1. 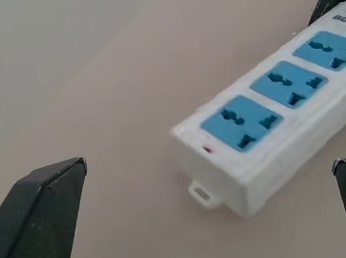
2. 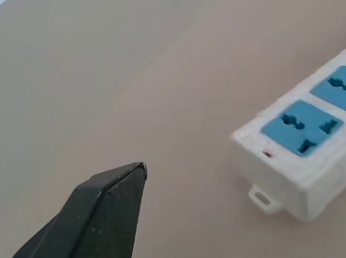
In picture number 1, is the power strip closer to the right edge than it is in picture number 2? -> No
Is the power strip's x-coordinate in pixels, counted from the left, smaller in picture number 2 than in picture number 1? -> No
